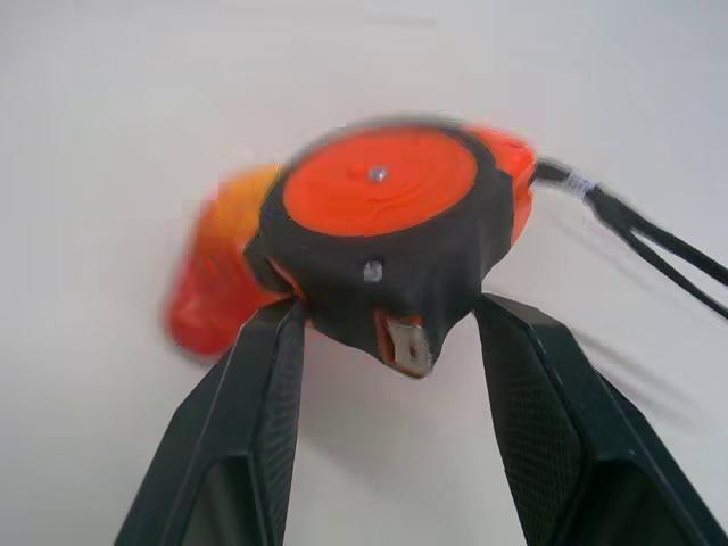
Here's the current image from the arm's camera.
- pixel x=320, y=289 depth: 8.7 cm
- larger camera distance pixel x=387, y=230 or pixel x=588, y=382: pixel x=387, y=230
- pixel x=189, y=346 camera distance: 14.1 cm
- pixel x=555, y=367 depth: 6.6 cm
- pixel x=418, y=338 distance to camera: 8.1 cm
- estimated 3D distance, pixel x=588, y=382 to pixel x=189, y=346: 11.6 cm
- 3D dist pixel x=320, y=289 to pixel x=418, y=338: 2.1 cm
